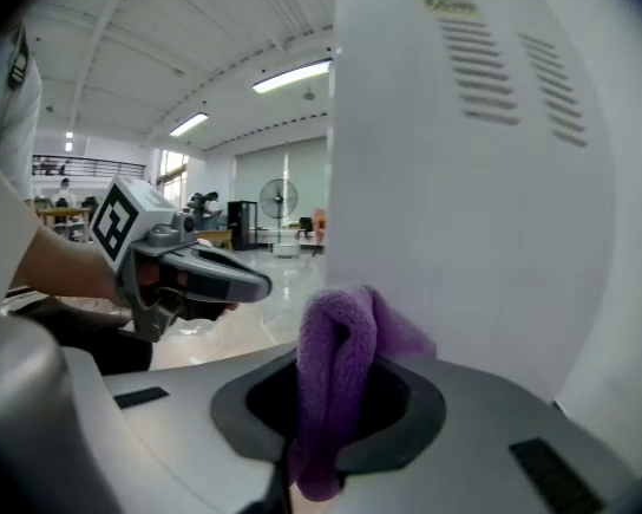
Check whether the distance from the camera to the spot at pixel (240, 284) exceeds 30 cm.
no
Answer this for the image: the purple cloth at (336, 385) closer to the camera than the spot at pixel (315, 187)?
yes
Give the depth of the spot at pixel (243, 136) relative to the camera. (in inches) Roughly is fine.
156 in
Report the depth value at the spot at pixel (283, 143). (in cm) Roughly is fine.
371 cm
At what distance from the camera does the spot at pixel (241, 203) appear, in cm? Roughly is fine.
355 cm
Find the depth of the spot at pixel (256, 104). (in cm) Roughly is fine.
273 cm
